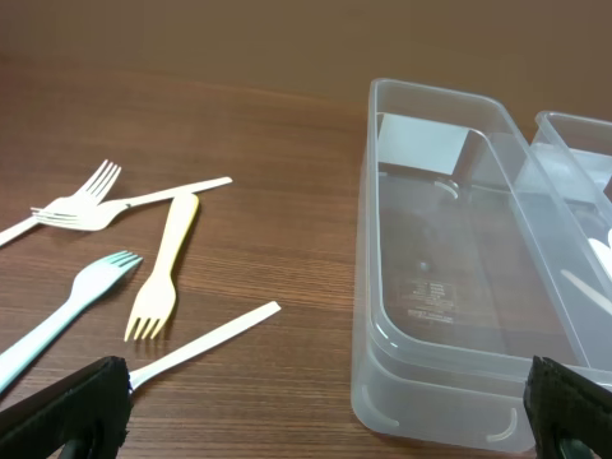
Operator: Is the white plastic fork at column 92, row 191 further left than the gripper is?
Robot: Yes.
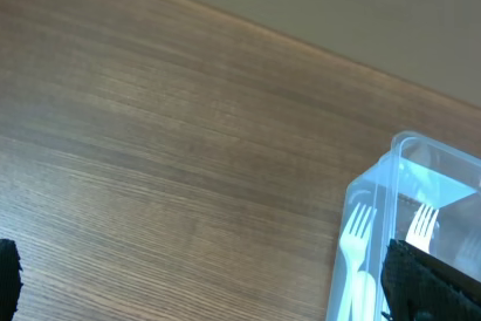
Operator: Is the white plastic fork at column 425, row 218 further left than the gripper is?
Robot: No.
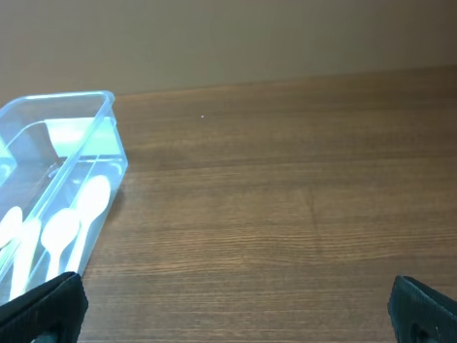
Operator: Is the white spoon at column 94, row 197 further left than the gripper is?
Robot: Yes.
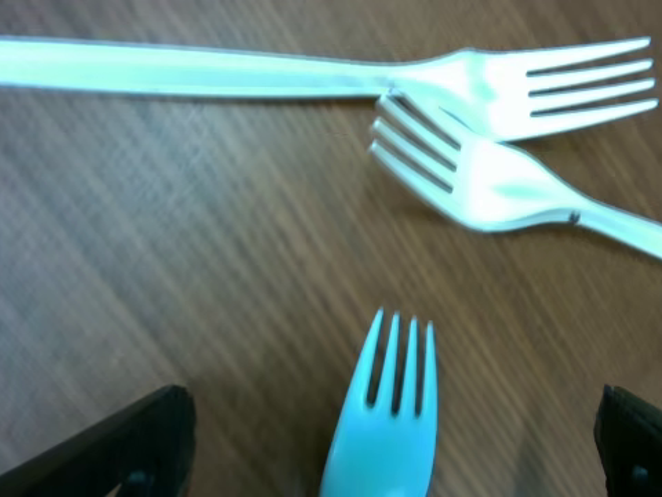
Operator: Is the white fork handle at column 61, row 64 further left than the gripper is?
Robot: Yes.
